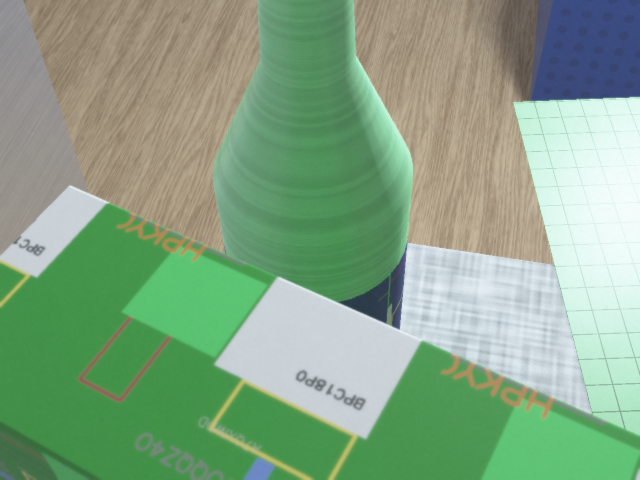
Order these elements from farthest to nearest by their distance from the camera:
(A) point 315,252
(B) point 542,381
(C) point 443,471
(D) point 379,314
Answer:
(B) point 542,381, (D) point 379,314, (A) point 315,252, (C) point 443,471

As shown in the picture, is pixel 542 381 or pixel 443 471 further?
pixel 542 381

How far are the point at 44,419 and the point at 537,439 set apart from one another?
85 millimetres

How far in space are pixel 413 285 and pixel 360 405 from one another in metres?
0.373

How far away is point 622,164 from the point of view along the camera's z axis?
0.579m

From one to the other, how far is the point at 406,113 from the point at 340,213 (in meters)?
1.608

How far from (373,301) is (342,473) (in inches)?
7.91

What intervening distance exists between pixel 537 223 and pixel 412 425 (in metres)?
1.574

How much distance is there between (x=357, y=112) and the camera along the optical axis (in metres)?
0.287

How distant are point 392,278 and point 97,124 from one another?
1638 millimetres

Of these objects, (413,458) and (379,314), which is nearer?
(413,458)

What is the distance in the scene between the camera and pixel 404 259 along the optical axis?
35.2cm

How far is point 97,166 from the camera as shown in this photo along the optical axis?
1794mm

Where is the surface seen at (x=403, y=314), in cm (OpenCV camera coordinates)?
(4.9, 4.4, 50.7)

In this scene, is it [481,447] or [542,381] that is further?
[542,381]

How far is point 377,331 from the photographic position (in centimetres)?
16.0

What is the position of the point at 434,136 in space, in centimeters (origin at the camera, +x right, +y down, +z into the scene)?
(24.3, -22.0, 182.7)

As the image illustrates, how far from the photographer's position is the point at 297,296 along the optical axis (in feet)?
0.543

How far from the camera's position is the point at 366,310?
0.344m

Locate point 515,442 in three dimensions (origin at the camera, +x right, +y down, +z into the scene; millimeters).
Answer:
(33, 34, 145)

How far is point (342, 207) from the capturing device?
29.8 centimetres

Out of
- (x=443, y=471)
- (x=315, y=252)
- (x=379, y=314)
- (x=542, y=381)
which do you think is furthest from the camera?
(x=542, y=381)

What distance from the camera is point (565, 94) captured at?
1.799 meters
